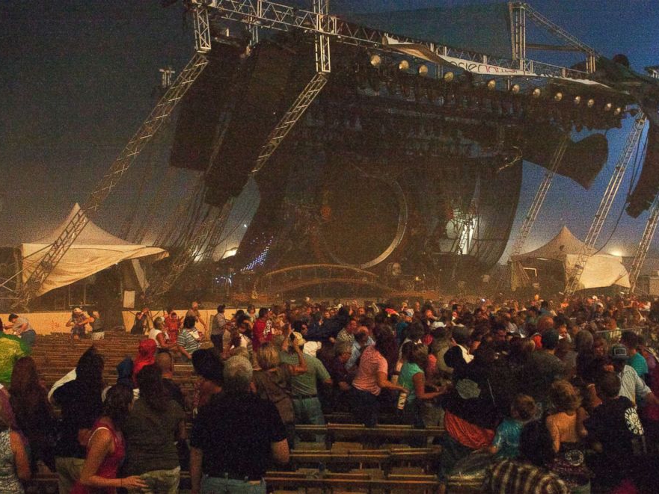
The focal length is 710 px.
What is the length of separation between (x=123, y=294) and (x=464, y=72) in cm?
1504

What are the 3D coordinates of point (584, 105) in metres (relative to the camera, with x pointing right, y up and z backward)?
(10.74, 5.99, -30.17)

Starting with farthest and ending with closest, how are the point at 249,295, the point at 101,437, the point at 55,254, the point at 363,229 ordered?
the point at 363,229, the point at 249,295, the point at 55,254, the point at 101,437

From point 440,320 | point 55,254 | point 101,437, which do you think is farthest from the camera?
point 55,254

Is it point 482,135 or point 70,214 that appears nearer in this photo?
point 70,214

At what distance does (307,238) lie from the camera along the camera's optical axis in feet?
93.2

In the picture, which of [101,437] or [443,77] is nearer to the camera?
[101,437]

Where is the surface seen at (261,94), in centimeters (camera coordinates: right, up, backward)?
(-204, 457, -2133)

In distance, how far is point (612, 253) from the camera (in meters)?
40.6

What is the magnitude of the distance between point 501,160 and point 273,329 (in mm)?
24386

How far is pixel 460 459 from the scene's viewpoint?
4.73 m

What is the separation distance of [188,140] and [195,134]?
322mm

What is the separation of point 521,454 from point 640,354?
10.7 ft

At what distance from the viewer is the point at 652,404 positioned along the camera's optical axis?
16.2ft

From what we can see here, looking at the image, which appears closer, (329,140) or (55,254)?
(55,254)

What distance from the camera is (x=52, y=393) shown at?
427 centimetres

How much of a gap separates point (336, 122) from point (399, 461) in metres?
24.3

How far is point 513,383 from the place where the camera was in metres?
5.15

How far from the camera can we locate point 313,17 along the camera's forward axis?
21.8 meters

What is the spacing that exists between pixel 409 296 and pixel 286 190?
6389mm

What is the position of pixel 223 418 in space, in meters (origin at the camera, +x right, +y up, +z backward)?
(-0.53, -0.85, -3.55)

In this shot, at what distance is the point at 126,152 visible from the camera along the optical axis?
873 inches

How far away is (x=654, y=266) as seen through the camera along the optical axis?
149ft
